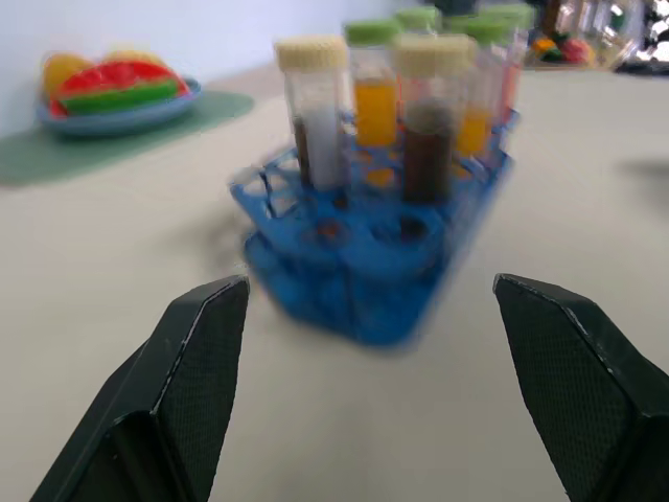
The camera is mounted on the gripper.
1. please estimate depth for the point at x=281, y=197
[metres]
~0.241 m
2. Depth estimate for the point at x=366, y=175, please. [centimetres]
~25.4 cm
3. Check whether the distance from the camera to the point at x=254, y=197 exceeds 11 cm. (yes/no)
Yes
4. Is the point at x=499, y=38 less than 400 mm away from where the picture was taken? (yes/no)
Yes
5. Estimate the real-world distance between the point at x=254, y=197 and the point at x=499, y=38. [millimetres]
~198 mm
